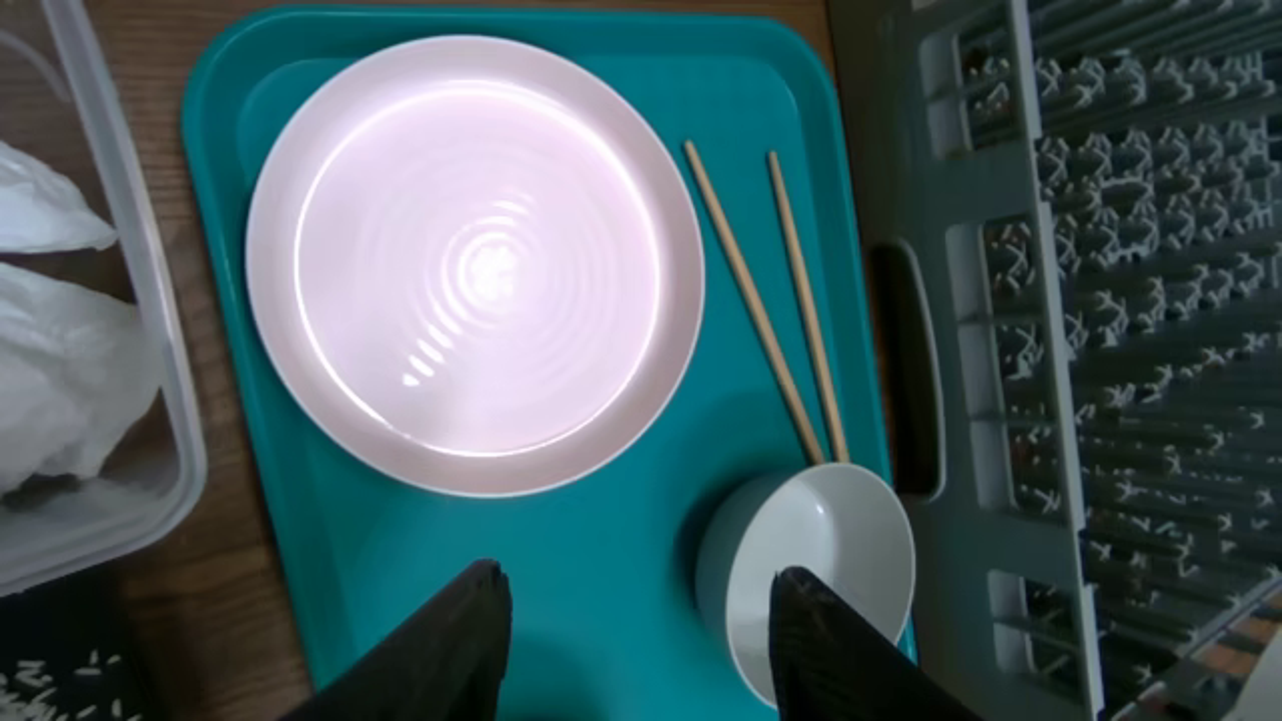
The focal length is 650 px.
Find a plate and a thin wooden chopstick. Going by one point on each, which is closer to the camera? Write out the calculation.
Plate: at (473, 247), depth ~ 27.6 cm
Thin wooden chopstick: at (692, 153), depth ~ 32.8 cm
Comparison: 27.6 < 32.8
Closer to the camera: plate
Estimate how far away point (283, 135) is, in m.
0.229
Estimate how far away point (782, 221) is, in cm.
35.7
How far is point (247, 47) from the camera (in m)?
0.234
